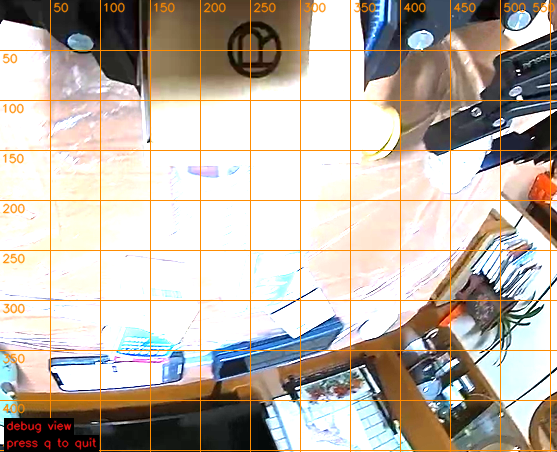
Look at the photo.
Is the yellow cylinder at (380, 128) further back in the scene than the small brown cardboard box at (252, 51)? Yes.
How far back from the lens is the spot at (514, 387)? 1572 mm.
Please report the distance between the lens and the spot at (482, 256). 1520 mm.
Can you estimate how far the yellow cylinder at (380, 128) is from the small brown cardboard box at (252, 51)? 150 mm.
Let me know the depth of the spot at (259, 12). 78 mm.
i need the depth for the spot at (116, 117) 171 mm.
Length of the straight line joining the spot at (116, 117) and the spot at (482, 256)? 1748 mm.
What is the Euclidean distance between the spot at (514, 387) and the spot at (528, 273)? 778 mm.
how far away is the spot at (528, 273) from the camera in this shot 1369 mm.
